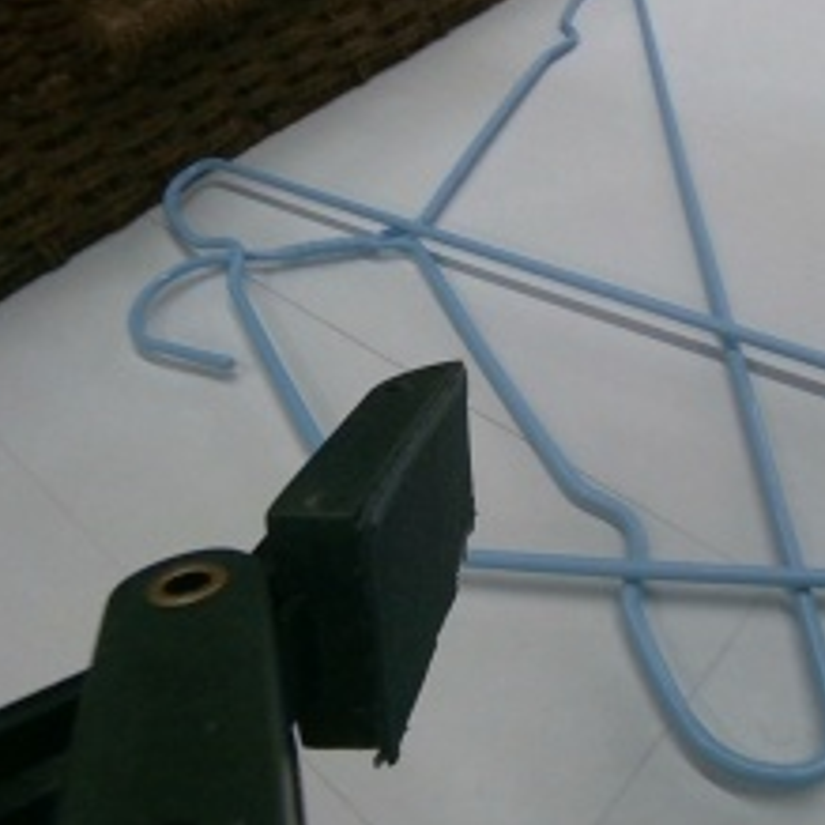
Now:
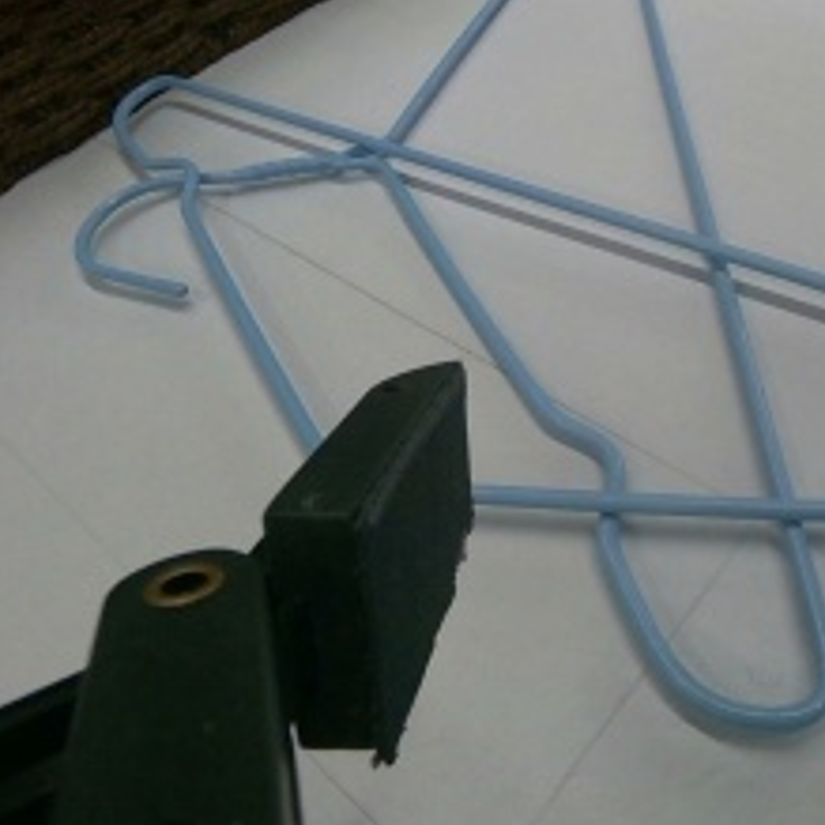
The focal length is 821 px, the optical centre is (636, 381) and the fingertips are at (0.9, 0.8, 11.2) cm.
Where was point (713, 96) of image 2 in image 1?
[724, 183]
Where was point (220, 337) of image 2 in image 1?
[265, 408]
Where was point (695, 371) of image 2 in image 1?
[710, 444]
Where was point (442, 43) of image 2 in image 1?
[470, 128]
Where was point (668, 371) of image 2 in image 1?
[684, 444]
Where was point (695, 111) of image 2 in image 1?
[707, 197]
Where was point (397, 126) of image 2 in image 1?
[428, 208]
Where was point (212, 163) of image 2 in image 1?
[256, 242]
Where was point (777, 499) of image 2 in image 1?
[788, 567]
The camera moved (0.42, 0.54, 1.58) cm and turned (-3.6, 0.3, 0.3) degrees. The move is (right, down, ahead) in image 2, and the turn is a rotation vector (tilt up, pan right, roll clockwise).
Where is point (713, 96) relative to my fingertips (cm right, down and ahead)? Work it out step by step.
Same point in image 1: (724, 183)
Lens distortion: small
With the camera's turn undone = (724, 183) rotated by (3.6, -0.3, -0.3) degrees = (720, 127)
Shift in y = 127 - 96 = 31 px
Pixels from centre = 127 - 381 = -254 px
Depth = (focal length · move down - pixels from centre · move ahead) / shift = (821 · 0.54 - (-254) · 1.58) / 31 = (443.34 - (-401.32)) / 31 = 844.66 / 31 = 27.2 cm
Right of the camera = (x - centre x) · depth / focal length = (713 - 636) · 27.2 / 821 = 2.6 cm
Down from the camera = (y - centre y) · depth / focal length = (96 - 381) · 27.2 / 821 = -9.4 cm
From the fingertips = (right, down, depth) - fingertips = (2.6, -9.4, 27.2) - (0.9, 0.8, 11.2) = (1.7, -10.2, 16.0) cm
Between the fingers? no
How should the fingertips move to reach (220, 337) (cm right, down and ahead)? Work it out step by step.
Same point in image 1: (265, 408)
Lens distortion: small
With the camera's turn undone = (265, 408) rotated by (3.6, -0.3, -0.3) degrees = (260, 358)
Shift in x = 260 - 220 = 40 px
Pixels from centre = 260 - 636 = -376 px
Depth = (focal length · move right - pixels from centre · move ahead) / shift = (821 · 0.42 - (-376) · 1.58) / 40 = (344.82 - (-594.08)) / 40 = 938.9 / 40 = 23.5 cm
Right of the camera = (x - centre x) · depth / focal length = (220 - 636) · 23.5 / 821 = -11.9 cm
Down from the camera = (y - centre y) · depth / focal length = (337 - 381) · 23.5 / 821 = -1.3 cm
From the fingertips = (right, down, depth) - fingertips = (-11.9, -1.3, 23.5) - (0.9, 0.8, 11.2) = (-12.8, -2.1, 12.3) cm
Between the fingers? no
